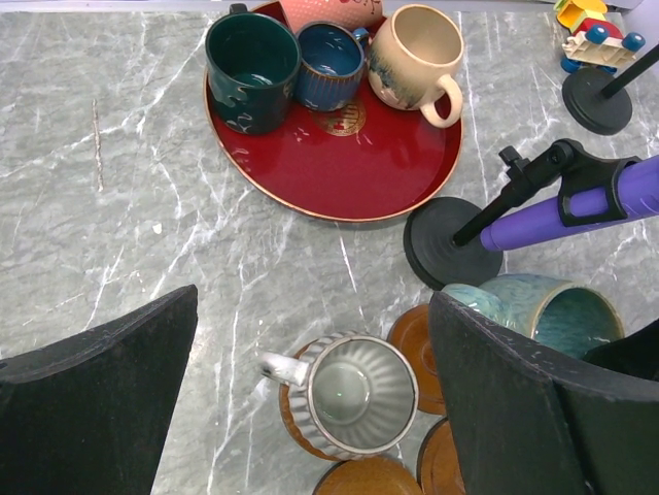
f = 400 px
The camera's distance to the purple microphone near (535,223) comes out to 34.4 cm.
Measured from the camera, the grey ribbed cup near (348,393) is 36.9 cm away.
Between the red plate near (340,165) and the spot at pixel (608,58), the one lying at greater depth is the spot at pixel (608,58).
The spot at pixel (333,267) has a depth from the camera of 41.9 cm.
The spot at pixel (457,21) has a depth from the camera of 58.1 cm.
